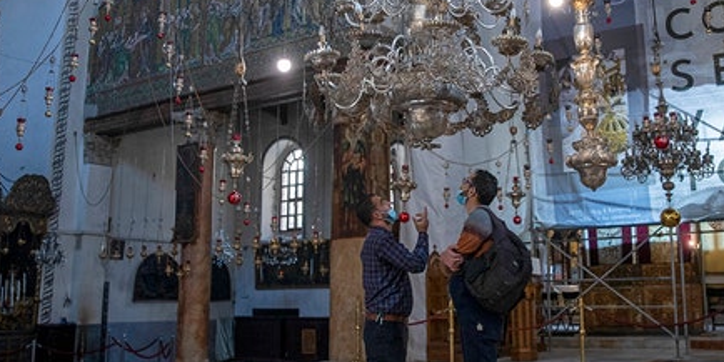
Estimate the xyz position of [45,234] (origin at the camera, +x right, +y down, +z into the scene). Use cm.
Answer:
(-683, 115, 1598)

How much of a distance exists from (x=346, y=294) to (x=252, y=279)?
7690 mm

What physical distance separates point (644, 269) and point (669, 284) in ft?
2.13

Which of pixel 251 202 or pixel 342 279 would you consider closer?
pixel 342 279

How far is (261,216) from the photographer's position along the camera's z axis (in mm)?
18633

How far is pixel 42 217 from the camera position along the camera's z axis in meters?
15.7

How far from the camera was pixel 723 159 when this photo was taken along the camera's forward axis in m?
10.0

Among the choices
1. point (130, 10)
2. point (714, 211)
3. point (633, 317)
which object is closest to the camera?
point (714, 211)

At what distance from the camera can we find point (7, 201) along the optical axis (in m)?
15.3

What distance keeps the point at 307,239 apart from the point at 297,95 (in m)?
4.73

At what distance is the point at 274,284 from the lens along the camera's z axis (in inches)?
705

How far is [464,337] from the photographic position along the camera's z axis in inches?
137

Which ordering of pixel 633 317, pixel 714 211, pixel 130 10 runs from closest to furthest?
pixel 714 211 < pixel 633 317 < pixel 130 10

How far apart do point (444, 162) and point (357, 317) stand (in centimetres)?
289

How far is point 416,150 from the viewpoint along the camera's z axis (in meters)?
11.6

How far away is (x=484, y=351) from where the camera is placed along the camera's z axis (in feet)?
11.2

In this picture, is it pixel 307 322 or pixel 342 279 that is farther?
pixel 307 322

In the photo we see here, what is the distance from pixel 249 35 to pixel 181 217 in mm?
3702

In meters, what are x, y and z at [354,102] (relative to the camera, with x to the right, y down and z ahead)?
(-0.08, -0.89, 8.03)

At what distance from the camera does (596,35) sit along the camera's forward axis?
1097 cm

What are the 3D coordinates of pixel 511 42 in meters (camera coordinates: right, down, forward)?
(1.38, -1.28, 6.41)

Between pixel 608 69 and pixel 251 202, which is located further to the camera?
pixel 251 202

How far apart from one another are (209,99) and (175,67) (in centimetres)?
106
